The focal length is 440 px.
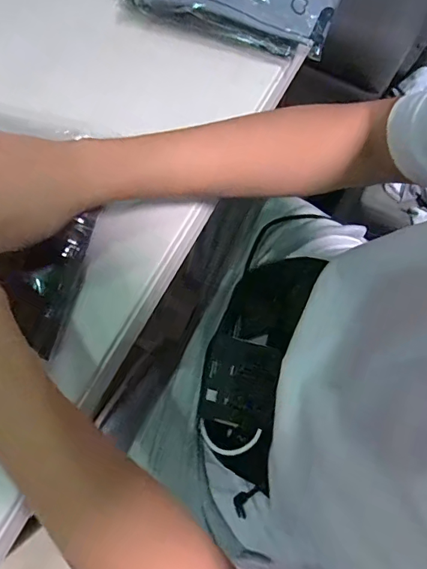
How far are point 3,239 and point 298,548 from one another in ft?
0.948

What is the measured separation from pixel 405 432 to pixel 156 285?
8.82 inches

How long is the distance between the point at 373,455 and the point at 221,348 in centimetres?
18.7

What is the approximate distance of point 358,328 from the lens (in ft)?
1.189

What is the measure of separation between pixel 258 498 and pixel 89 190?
36.7 cm

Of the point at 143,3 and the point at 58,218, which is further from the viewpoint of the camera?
the point at 143,3

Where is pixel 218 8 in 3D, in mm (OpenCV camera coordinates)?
(5, -278, 402)

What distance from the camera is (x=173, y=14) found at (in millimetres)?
422

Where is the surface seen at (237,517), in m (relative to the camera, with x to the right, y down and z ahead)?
(0.024, 0.235, 0.514)

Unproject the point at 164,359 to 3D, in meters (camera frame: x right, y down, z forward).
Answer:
(-0.063, 0.089, 0.588)

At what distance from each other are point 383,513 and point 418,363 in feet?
0.293

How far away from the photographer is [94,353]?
0.377 m

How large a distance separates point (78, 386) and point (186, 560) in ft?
0.451

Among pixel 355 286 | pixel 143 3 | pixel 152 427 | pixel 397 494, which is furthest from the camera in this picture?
pixel 152 427

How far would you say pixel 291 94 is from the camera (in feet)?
3.350

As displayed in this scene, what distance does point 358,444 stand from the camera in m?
0.326

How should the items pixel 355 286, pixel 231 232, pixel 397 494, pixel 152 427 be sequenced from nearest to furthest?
pixel 397 494, pixel 355 286, pixel 152 427, pixel 231 232

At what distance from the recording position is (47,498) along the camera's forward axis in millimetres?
284

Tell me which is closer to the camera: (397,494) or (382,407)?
(397,494)

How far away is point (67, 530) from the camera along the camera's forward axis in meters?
0.291

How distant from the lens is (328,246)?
1.896 ft

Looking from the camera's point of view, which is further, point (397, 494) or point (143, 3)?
point (143, 3)

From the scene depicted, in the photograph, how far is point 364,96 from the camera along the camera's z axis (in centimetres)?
101.8
